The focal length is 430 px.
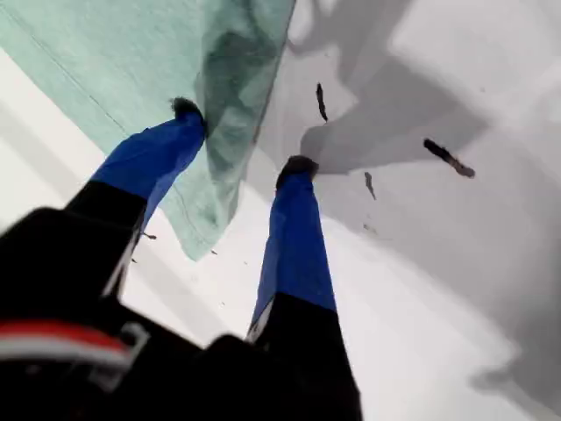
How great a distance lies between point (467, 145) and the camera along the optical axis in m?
0.135

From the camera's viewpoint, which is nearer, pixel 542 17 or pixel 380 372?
pixel 542 17

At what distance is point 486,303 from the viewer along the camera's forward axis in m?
0.159

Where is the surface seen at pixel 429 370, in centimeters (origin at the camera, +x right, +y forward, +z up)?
(6.6, 19.0, -7.0)

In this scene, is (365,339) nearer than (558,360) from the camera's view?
No

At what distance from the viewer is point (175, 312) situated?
0.281 meters

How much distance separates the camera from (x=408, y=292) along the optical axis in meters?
0.175

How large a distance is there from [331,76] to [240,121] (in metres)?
0.041

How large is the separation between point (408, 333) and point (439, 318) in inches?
0.70

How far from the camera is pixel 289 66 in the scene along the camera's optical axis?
0.499 feet

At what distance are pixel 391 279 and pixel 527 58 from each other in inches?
3.68

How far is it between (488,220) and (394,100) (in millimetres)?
50

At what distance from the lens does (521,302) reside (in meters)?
0.152

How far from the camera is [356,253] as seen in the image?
178 mm

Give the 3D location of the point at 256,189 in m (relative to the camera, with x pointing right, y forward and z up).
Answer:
(-0.009, 0.189, 0.010)

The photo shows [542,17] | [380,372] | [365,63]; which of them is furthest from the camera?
[380,372]

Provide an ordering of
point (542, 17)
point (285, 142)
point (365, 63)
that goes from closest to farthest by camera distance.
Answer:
point (542, 17) → point (365, 63) → point (285, 142)

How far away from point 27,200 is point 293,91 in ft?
0.799

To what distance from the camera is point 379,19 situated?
0.130 meters

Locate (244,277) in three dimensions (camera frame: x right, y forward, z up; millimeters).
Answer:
(-18, 225, -35)

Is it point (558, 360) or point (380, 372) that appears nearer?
point (558, 360)

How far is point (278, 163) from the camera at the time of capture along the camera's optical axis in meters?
0.176
